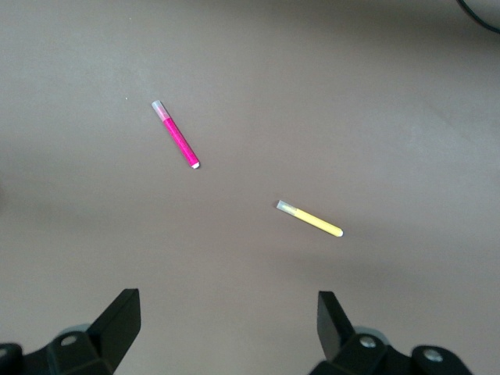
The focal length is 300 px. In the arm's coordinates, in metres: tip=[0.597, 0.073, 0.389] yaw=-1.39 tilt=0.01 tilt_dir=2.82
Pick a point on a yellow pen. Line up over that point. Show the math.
Yellow pen: at (283, 206)
Going straight down, the gripper lands at: (244, 195)
Error right in the image: about 0.071 m
Error up in the image: about -0.022 m
Image right, in the arm's axes = (cos(yaw), sin(yaw)) = (cos(-1.39), sin(-1.39)) = (0.180, -0.984)
Image up, in the arm's axes = (-sin(yaw), cos(yaw)) = (0.984, 0.180)
Move = error right * image right + error up * image up = 0.071 * (0.180, -0.984) + (-0.022) * (0.984, 0.180) = (-0.009, -0.074) m
New position = tip + move = (0.597, 0.073) + (-0.009, -0.074) = (0.588, -0.001) m
Length of the move = sqrt((-0.009)^2 + (-0.074)^2) = 0.075 m
Lined up already (within 0.02 m)? 0.075 >= 0.02, so no
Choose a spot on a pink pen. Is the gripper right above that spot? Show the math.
Pink pen: at (157, 105)
Going straight down, the gripper lands at: (244, 195)
Error right in the image: about -0.149 m
Error up in the image: about 0.162 m
Image right, in the arm's axes = (cos(yaw), sin(yaw)) = (cos(-1.39), sin(-1.39)) = (0.180, -0.984)
Image up, in the arm's axes = (-sin(yaw), cos(yaw)) = (0.984, 0.180)
Move = error right * image right + error up * image up = -0.149 * (0.180, -0.984) + 0.162 * (0.984, 0.180) = (0.133, 0.176) m
New position = tip + move = (0.597, 0.073) + (0.133, 0.176) = (0.730, 0.249) m
Length of the move = sqrt(0.133^2 + 0.176^2) = 0.221 m
Lined up (within 0.02 m)? 0.221 >= 0.02, so no
